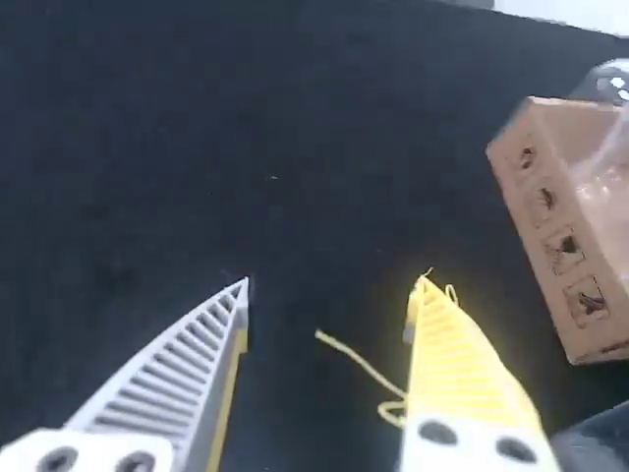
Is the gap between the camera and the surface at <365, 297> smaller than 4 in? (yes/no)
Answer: no
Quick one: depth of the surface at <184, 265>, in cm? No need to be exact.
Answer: around 23 cm
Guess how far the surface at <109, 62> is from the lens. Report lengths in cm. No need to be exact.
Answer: around 29 cm
